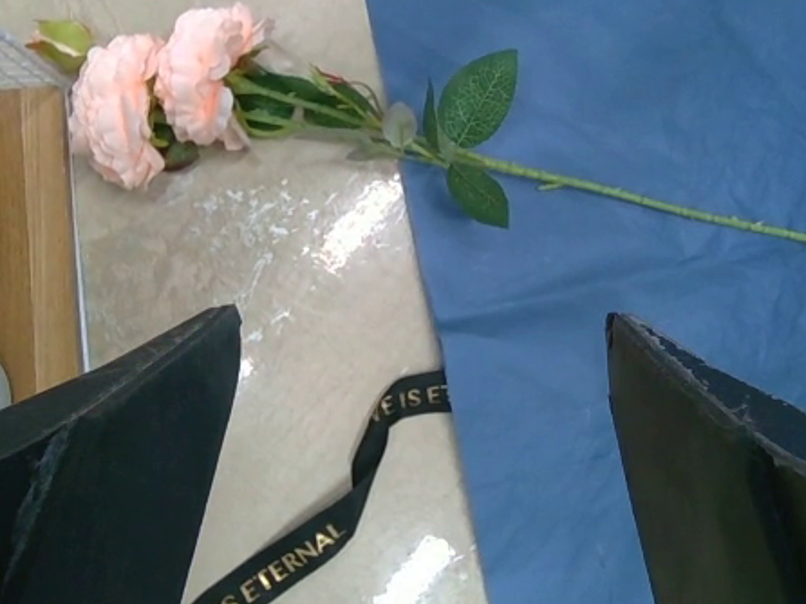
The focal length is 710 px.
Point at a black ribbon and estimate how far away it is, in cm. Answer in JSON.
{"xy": [270, 574], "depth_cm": 36.8}
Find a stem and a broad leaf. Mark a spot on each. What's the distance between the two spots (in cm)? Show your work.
Stem: pixel (575, 181), depth: about 42.7 cm
Broad leaf: pixel (477, 94), depth: about 33.6 cm
Gap across the image: about 7.2 cm
Depth gap = 42.7 - 33.6 = 9.1 cm
Straight-line distance = sqrt(gap across the image^2 + depth gap^2) = sqrt(7.2^2 + 9.1^2) = 11.6 cm
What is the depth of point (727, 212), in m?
0.44
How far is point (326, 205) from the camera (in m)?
0.41
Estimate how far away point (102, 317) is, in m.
0.38
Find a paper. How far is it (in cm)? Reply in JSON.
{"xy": [776, 37], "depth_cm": 46.8}
